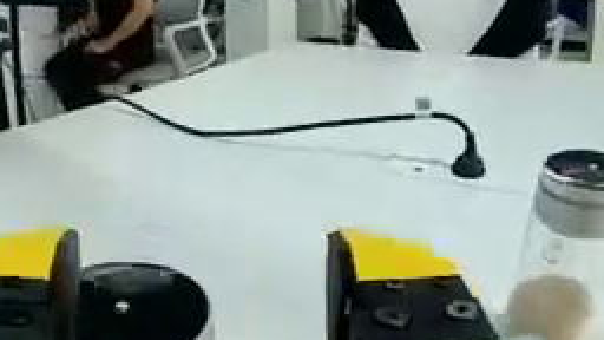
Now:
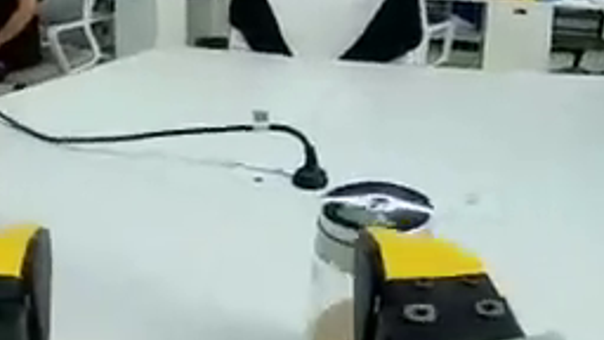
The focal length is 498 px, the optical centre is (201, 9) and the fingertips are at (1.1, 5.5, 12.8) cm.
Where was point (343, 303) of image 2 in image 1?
[566, 276]
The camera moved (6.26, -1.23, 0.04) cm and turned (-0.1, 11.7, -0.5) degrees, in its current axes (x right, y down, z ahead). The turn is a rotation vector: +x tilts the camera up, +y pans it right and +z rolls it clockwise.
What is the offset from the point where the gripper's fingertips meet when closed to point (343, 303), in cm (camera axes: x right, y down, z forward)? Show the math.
Same point in image 1: (566, 276)
Lens distortion: too large to triangulate
Estimated depth ~ 19.1 cm
Right of the camera ~ 6.4 cm
Down from the camera ~ 13.3 cm
From the fingertips = (right, down, depth) - fingertips = (6.4, 13.3, 19.1) - (1.1, 5.5, 12.8) = (5.3, 7.8, 6.3) cm
Between the fingers? no
